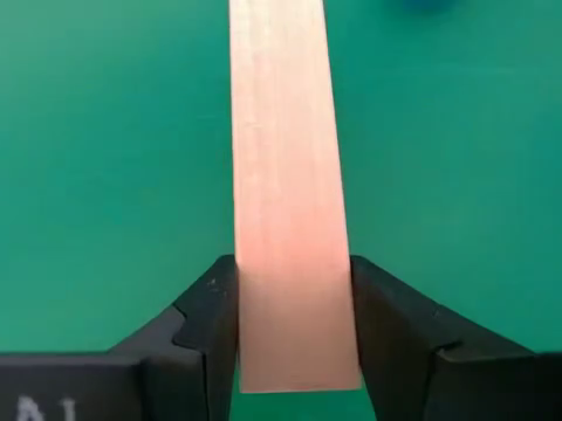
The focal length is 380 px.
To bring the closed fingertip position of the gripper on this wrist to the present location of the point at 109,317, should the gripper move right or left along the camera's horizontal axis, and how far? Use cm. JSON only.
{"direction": "left", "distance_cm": 6.5}

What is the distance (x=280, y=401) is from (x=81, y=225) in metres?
0.099

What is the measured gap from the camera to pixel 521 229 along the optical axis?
0.156 metres

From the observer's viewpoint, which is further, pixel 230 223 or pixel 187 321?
pixel 230 223

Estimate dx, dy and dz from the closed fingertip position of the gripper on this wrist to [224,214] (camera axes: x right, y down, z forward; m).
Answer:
(-0.025, -0.019, 0.039)

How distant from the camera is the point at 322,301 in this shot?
0.097 meters

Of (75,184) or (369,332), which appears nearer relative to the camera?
(369,332)

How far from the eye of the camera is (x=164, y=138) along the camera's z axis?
0.519 feet

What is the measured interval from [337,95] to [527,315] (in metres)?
0.115

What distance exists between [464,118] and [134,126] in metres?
0.144

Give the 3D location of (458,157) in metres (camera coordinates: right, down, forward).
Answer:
(0.074, -0.022, 0.165)

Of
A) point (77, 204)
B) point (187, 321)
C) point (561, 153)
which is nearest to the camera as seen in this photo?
point (187, 321)

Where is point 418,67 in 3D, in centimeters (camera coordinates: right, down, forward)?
(6.3, -6.6, 18.0)

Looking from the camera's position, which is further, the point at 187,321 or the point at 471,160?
the point at 471,160

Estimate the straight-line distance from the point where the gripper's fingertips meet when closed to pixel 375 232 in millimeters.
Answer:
54

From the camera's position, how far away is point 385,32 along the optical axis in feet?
0.609

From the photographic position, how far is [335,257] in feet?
0.328

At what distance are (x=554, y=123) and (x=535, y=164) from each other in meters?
0.024

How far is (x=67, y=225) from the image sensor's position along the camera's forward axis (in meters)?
0.142

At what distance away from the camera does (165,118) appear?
6.37 inches

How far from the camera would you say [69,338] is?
129 mm

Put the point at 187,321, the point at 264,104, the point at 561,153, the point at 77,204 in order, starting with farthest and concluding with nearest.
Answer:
the point at 561,153 > the point at 77,204 > the point at 264,104 > the point at 187,321

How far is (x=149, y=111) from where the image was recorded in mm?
162

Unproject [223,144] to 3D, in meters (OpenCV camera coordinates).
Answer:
(-0.025, -0.028, 0.160)

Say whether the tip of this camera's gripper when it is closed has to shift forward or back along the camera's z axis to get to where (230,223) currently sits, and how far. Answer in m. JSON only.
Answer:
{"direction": "forward", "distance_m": 0.038}

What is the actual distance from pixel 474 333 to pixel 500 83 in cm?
15.4

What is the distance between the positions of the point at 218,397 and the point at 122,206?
9.8cm
